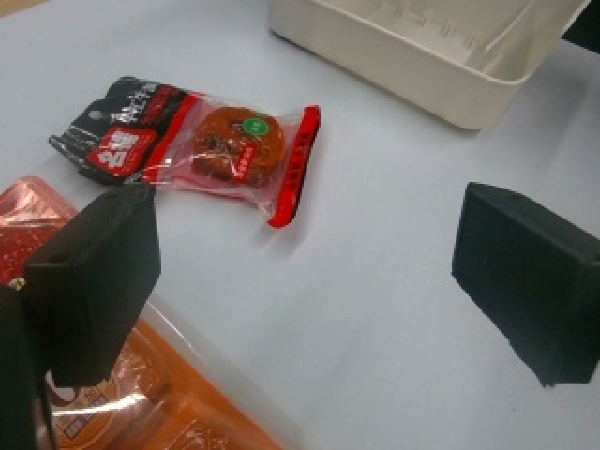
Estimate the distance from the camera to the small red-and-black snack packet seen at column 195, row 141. 9.9 inches
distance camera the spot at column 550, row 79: 15.5 inches
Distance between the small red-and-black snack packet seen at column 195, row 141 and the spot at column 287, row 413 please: 6.5 inches
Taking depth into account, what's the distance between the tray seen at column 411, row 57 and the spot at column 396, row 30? 5.0 inches
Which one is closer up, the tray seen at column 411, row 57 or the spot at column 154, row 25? the tray seen at column 411, row 57
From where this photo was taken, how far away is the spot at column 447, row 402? 8.0 inches
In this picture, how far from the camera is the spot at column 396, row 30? 15.9 inches
